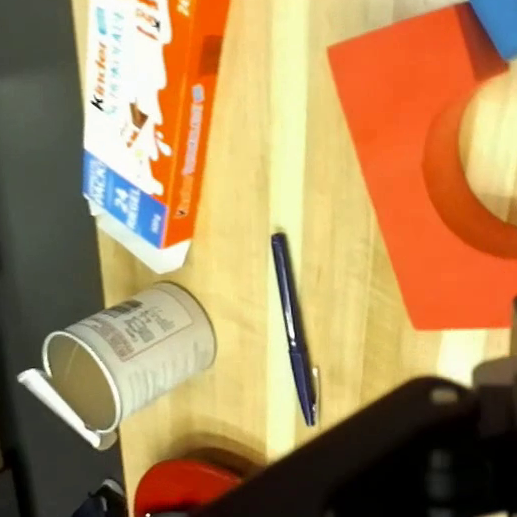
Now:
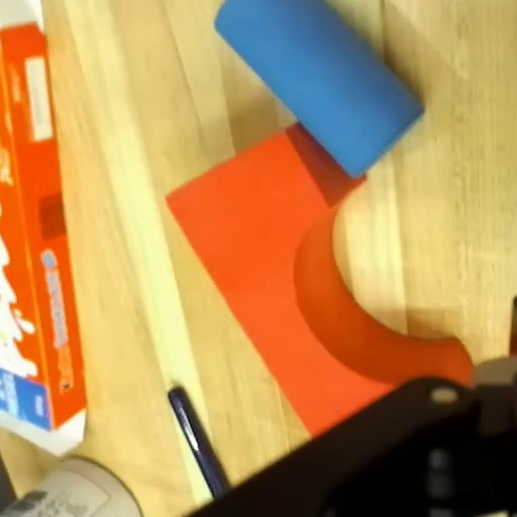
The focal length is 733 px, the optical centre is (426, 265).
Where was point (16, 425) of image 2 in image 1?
[128, 238]
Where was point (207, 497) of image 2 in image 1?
[280, 343]
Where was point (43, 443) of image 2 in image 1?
[147, 260]
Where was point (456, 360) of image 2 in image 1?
out of view
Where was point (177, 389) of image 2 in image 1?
[280, 235]
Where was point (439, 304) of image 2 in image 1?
out of view
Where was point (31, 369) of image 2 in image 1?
[158, 189]
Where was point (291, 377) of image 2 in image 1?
[397, 234]
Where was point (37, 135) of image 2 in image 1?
out of view
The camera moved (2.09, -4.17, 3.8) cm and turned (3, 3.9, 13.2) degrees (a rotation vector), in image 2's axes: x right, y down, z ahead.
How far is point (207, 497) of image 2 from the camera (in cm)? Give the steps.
In image 1: (280, 343)
Lens distortion: small
With the camera's turn undone = (280, 343) rotated by (-3, -3.9, -13.2) degrees = (253, 421)
Parallax in y = 421 - 497 = -76 px
Pixels from centre = 421 - 265 = 156 px
Depth = (focal length × move down - pixels from centre × move ahead) / parallax = (733 × (-4.17) - 156 × 3.8) / (-76) = (-3056.61 - 592.8) / (-76) = -3649.41 / (-76) = 48.0 cm
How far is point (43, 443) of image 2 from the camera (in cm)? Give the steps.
In image 1: (147, 260)
Lens distortion: small
With the camera's turn undone = (147, 260) rotated by (-3, -3.9, -13.2) degrees = (99, 370)
Parallax in y = 370 - 443 = -73 px
Pixels from centre = 370 - 265 = 105 px
Depth = (focal length × move down - pixels from centre × move ahead) / parallax = (733 × (-4.17) - 105 × 3.8) / (-73) = (-3056.61 - 399) / (-73) = -3455.61 / (-73) = 47.3 cm
